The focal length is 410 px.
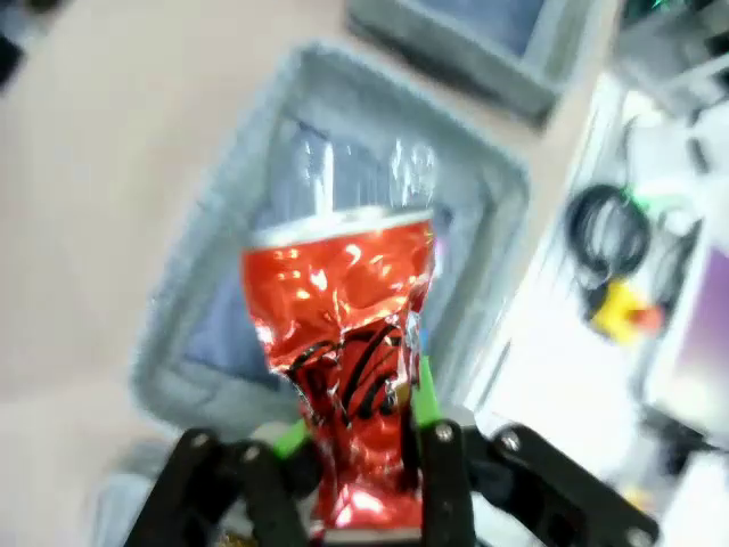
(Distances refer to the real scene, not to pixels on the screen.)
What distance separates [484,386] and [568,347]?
0.149 meters

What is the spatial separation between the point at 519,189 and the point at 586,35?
20.0 cm

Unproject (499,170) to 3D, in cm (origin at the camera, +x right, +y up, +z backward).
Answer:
(11.2, 9.1, -32.4)

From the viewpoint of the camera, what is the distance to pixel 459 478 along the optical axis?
0.087 meters

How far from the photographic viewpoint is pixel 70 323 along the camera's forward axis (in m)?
0.316

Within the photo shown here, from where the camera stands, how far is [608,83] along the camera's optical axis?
586 mm

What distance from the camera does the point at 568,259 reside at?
1.833ft

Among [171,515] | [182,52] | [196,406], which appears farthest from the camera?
[182,52]

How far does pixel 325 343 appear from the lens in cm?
11.2

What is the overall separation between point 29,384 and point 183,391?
19.4 cm

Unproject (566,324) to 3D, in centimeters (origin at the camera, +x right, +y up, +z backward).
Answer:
(29.6, -6.5, -55.7)

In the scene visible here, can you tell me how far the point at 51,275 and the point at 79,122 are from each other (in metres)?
0.151

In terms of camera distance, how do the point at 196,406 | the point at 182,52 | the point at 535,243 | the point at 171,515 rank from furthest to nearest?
the point at 535,243 → the point at 182,52 → the point at 196,406 → the point at 171,515

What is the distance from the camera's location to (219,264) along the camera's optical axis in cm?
31.1

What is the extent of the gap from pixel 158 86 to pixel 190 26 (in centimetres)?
7.2

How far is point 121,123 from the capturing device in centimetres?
32.5

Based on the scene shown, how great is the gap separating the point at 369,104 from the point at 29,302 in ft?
1.210

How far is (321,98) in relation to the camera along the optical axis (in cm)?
32.1

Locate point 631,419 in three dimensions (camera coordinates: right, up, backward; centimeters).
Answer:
(46.1, -24.3, -58.4)

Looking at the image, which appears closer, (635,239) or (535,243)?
(535,243)

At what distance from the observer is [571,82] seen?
31.8 cm

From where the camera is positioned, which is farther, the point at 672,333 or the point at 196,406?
the point at 672,333

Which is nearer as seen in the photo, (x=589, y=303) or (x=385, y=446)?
(x=385, y=446)
